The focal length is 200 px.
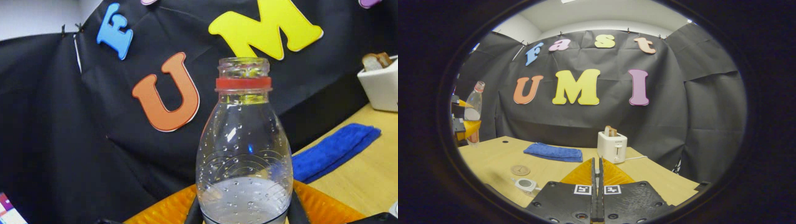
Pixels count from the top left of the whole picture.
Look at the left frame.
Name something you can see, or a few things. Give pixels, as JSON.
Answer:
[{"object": "red neck ring", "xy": [244, 84]}]

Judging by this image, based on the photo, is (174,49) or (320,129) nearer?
(320,129)

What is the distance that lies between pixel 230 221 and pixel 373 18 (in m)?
0.799

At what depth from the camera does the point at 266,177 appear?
3.46 inches

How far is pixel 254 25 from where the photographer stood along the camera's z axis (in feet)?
1.883

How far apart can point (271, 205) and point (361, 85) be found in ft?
2.149

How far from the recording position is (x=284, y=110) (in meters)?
0.563

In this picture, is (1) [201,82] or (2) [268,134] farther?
(1) [201,82]

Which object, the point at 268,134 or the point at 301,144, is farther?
the point at 301,144

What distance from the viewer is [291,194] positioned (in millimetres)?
96

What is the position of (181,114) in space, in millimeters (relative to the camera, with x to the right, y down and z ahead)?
(-65, 13, 714)

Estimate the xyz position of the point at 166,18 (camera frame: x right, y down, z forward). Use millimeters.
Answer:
(-159, -435, 722)

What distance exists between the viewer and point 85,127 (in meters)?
0.776

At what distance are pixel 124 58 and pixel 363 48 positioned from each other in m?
0.987

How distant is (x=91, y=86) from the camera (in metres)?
0.879

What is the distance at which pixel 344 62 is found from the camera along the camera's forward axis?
478 millimetres

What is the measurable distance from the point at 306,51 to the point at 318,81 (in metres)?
0.121

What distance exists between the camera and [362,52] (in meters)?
0.451
